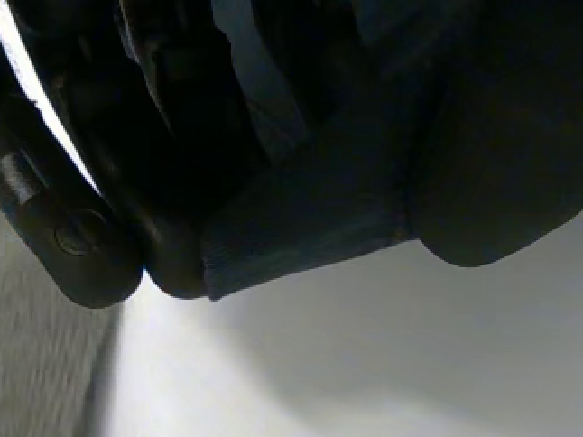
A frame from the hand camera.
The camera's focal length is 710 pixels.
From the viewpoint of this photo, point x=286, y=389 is 7.3 inches away.
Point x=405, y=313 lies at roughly 6.7 inches from the camera.
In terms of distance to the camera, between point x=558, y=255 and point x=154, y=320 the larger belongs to point x=154, y=320.
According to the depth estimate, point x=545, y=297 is 6.0 inches from the camera.
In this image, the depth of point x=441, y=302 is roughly 6.6 inches.
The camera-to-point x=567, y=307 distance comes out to 5.9 inches.
